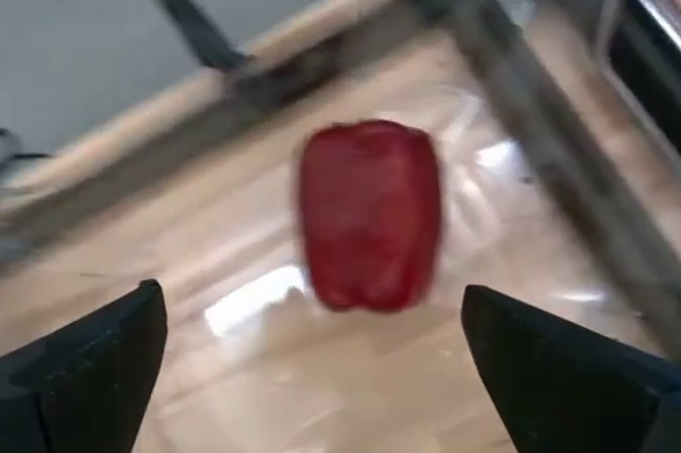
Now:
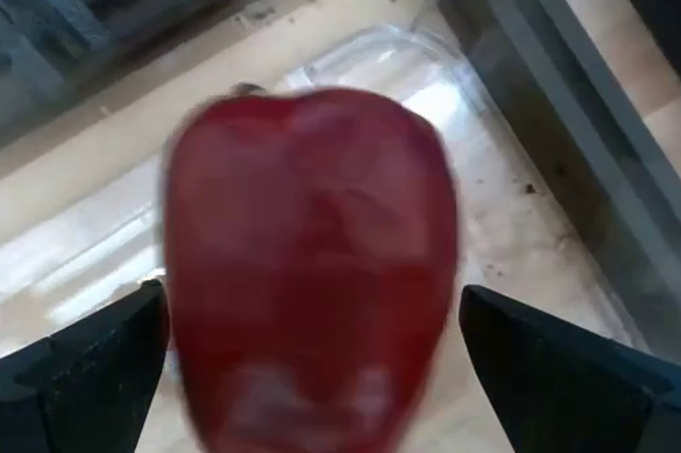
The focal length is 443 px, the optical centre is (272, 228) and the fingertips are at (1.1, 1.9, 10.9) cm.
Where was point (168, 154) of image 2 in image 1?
[303, 156]
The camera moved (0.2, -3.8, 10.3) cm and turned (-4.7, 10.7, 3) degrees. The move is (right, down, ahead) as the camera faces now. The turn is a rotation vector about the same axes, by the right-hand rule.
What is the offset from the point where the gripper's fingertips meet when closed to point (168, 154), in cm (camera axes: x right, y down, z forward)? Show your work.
Same point in image 1: (303, 156)
Lens distortion: small
With the camera's turn undone = (303, 156) rotated by (4.7, -10.7, -3) degrees = (215, 118)
Disparity in x = 215 - 168 = 47 px
Pixels from centre = 215 - 272 = -57 px
Depth = (focal length · move right - pixels from centre · move ahead) / disparity = (443 · 0.2 - (-57) · 10.3) / 47 = (88.6 - (-587.1)) / 47 = 675.7 / 47 = 14.4 cm
Right of the camera = (x - centre x) · depth / focal length = (168 - 272) · 14.4 / 443 = -3.4 cm
Down from the camera = (y - centre y) · depth / focal length = (154 - 228) · 14.4 / 443 = -2.4 cm
From the fingertips = (right, down, depth) - fingertips = (-3.4, -2.4, 14.4) - (1.1, 1.9, 10.9) = (-4.5, -4.3, 3.5) cm
Would closing now pinch that exact spot? no
